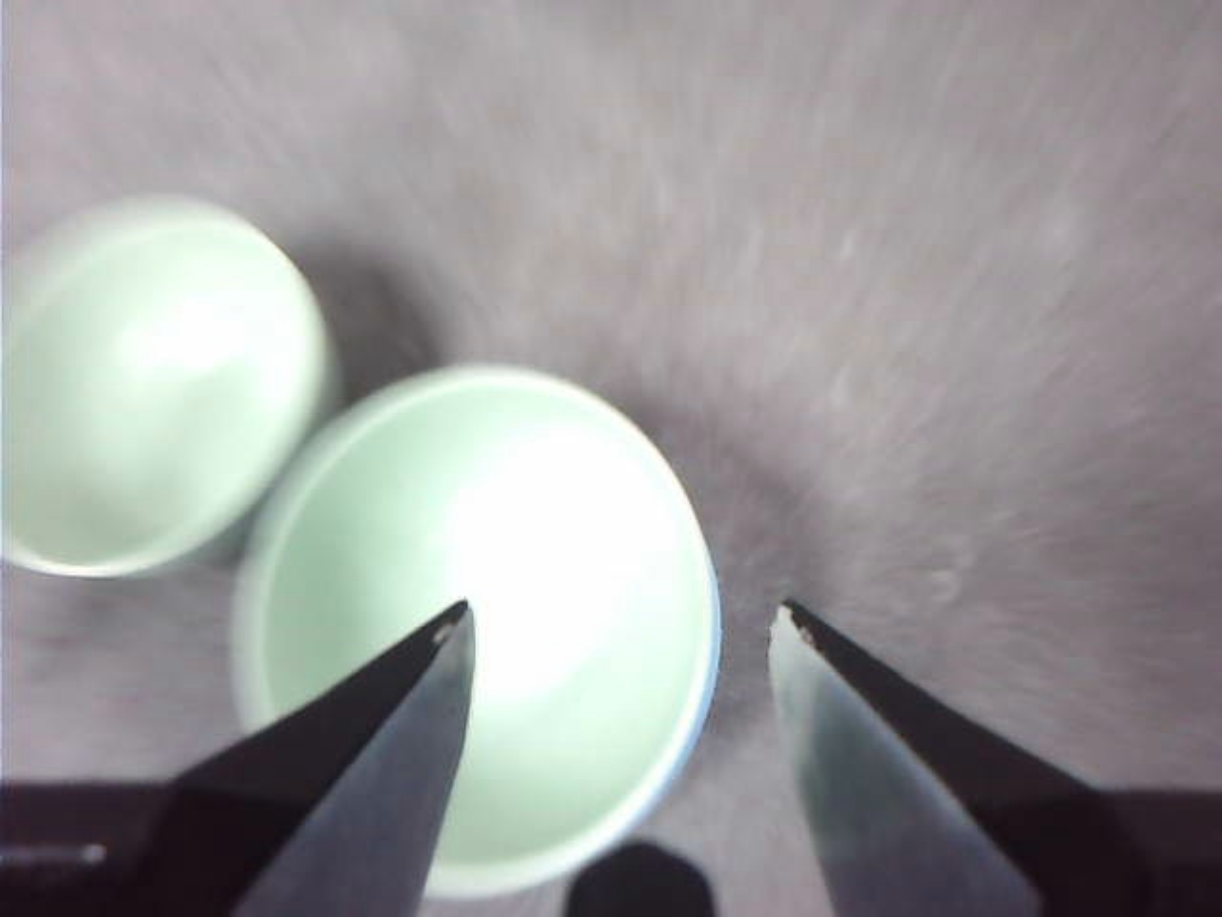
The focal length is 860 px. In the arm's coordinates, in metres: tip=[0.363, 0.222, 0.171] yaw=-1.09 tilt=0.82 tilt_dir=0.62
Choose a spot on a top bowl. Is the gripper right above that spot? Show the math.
Top bowl: pixel (167, 352)
Where the gripper would land: (679, 722)
Gap right in the image ≈ -0.205 m
Gap up in the image ≈ 0.151 m
Image right, in the arm's axes = (cos(yaw), sin(yaw)) = (cos(-1.09), sin(-1.09)) = (0.462, -0.887)
Image up, in the arm's axes = (-sin(yaw), cos(yaw)) = (0.887, 0.462)
Move = gap right · image right + gap up · image up = -0.205 · (0.462, -0.887) + 0.151 · (0.887, 0.462) = (0.039, 0.252) m
New position = tip + move = (0.363, 0.222) + (0.039, 0.252) = (0.402, 0.474) m
Length of the move = √(0.039² + 0.252²) = 0.255 m
Lined up (within 0.02 m)? 0.255 ≥ 0.02, so no
